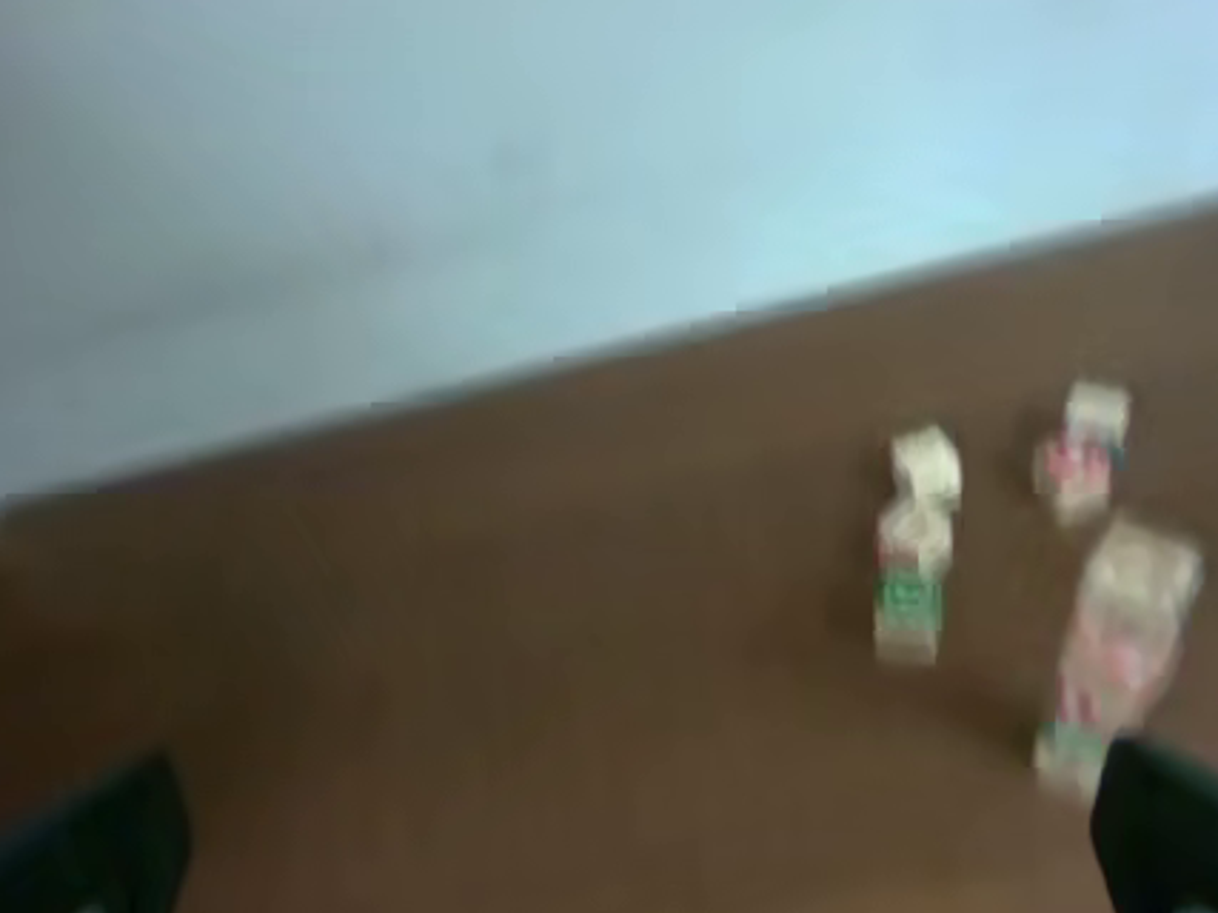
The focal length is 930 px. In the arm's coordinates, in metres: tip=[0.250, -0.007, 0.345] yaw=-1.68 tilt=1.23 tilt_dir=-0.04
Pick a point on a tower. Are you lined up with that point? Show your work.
Tower: at (1113, 646)
Spot straight below the gripper: below the picture
Gap right in the picture ≈ 0.127 m
Gap up in the picture ≈ 0.147 m
Picture right, in the arm's axes = (cos(yaw), sin(yaw)) = (cos(-1.68), sin(-1.68)) = (-0.109, -0.994)
Picture up, in the arm's axes = (-sin(yaw), cos(yaw)) = (0.994, -0.109)
Move = gap right * picture right + gap up * picture up = 0.127 * (-0.109, -0.994) + 0.147 * (0.994, -0.109) = (0.132, -0.142) m
Goal = tip + move = (0.250, -0.007) + (0.132, -0.142) = (0.382, -0.149) m
Distance to move = sqrt(0.132^2 + (-0.142)^2) = 0.194 m
Lined up (within 0.02 m)? 0.194 >= 0.02, so no
